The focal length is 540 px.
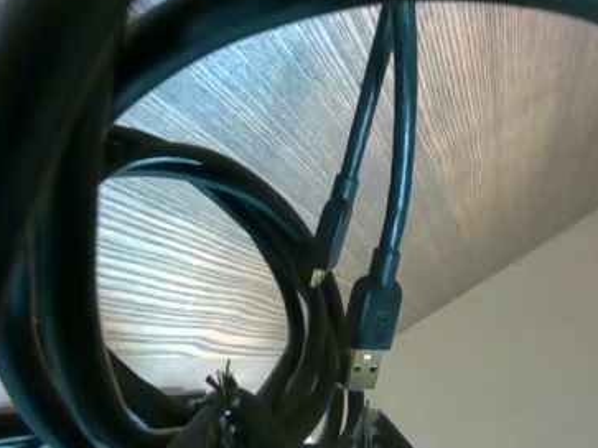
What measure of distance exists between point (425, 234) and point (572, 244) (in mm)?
474

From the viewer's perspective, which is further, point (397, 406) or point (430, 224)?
point (397, 406)

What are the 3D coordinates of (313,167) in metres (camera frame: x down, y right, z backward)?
(-0.031, 0.008, -0.299)

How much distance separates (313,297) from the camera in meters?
0.150

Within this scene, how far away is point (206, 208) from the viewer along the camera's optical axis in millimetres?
281

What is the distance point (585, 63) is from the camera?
0.360 metres

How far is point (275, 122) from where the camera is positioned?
24.9 cm

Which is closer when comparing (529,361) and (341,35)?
(341,35)

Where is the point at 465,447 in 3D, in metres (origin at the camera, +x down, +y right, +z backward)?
(0.356, 0.266, -0.835)

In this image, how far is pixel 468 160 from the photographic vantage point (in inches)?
15.98

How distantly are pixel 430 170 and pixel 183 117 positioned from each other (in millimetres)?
220

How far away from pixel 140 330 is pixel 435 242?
315 mm

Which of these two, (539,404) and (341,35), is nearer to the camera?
(341,35)

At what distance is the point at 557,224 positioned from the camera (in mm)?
799

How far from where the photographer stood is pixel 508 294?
0.876m

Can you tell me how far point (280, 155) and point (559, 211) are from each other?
58.0 cm

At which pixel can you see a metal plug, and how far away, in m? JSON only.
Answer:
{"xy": [368, 358], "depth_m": 0.158}

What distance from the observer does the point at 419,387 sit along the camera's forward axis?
2.915 feet
